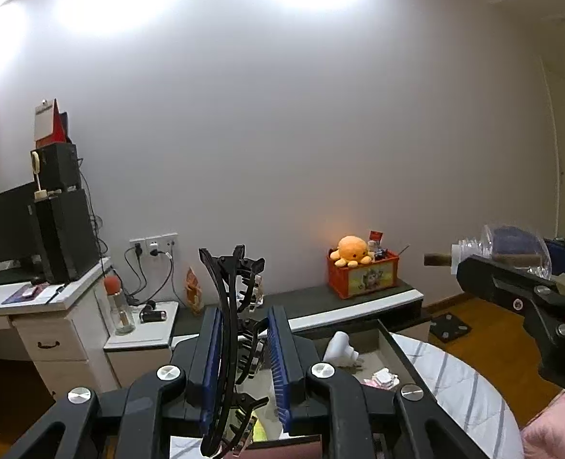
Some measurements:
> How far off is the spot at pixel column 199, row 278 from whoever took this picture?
Approximately 4.6 feet
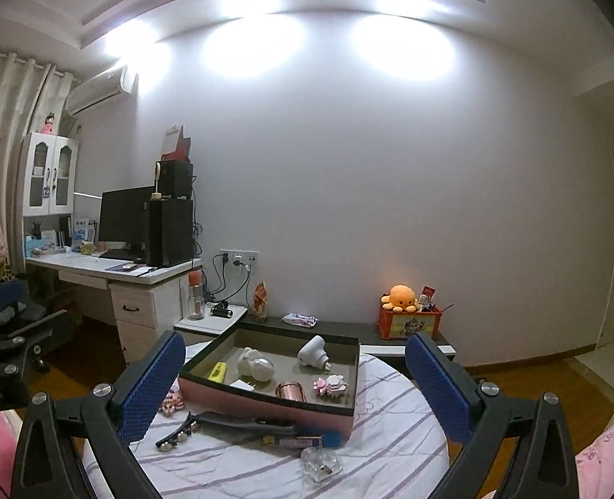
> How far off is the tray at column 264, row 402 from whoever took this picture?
Approximately 1.0 feet
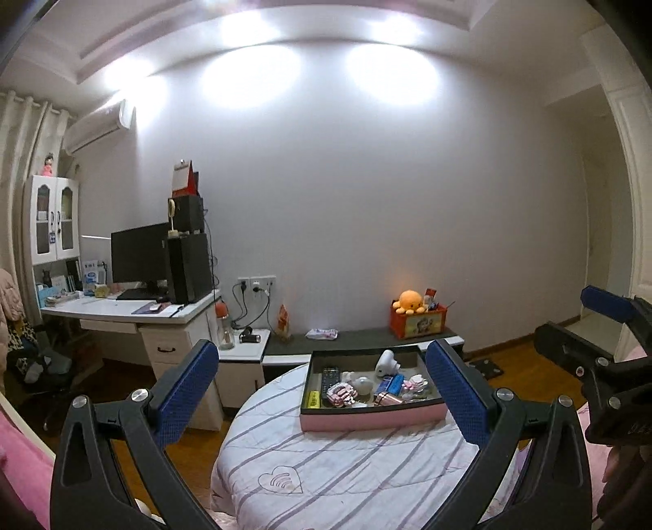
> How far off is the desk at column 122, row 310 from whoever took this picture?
Approximately 3.5 feet
